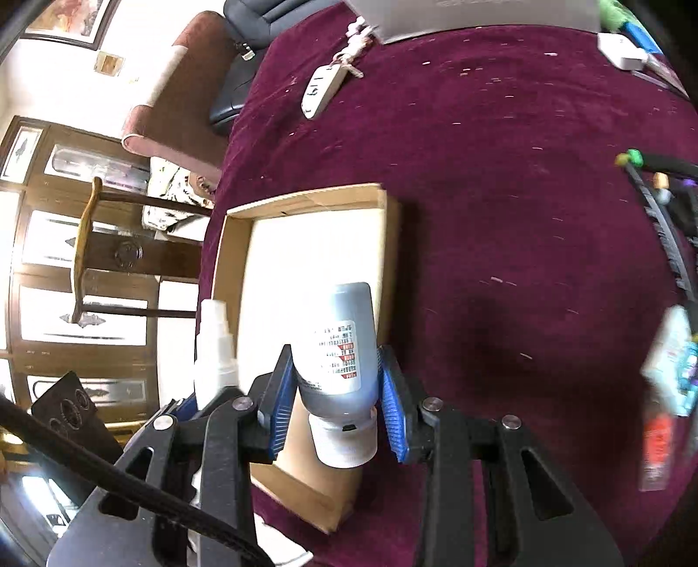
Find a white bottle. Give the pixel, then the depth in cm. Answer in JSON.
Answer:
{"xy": [338, 349], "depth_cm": 9.1}

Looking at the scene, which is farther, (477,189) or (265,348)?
(265,348)

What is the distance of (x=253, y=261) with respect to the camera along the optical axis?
284 mm

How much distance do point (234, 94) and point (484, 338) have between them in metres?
1.31

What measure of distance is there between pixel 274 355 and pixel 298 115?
0.27 metres

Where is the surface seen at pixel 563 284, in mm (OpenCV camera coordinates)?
(138, -2, 121)

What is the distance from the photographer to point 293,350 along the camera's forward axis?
0.333ft

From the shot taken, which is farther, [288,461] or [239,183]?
[239,183]

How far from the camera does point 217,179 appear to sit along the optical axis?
1268 millimetres

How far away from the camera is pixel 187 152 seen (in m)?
0.99

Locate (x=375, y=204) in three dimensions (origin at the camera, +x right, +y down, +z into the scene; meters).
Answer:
(0.028, -0.062, 0.194)

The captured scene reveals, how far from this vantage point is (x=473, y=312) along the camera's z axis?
0.15 metres

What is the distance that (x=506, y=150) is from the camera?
0.14 m

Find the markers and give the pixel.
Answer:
(663, 210)

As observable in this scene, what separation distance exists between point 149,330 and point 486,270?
3.27 metres

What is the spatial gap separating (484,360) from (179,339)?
2450mm

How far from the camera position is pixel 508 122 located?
14.1 centimetres

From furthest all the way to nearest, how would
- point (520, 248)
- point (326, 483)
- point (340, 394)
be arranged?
1. point (326, 483)
2. point (520, 248)
3. point (340, 394)

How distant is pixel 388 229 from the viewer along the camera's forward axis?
16.6 cm
